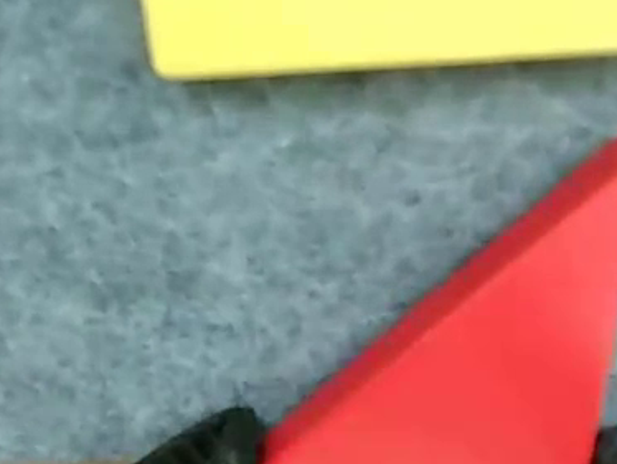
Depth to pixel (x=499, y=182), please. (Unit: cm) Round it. 9
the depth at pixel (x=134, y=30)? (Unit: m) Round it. 0.09
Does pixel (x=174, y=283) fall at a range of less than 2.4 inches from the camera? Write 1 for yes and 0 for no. 0
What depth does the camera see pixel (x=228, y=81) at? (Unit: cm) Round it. 9
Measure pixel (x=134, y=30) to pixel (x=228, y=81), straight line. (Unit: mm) 12
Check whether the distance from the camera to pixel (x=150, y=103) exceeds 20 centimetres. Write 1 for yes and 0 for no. 0
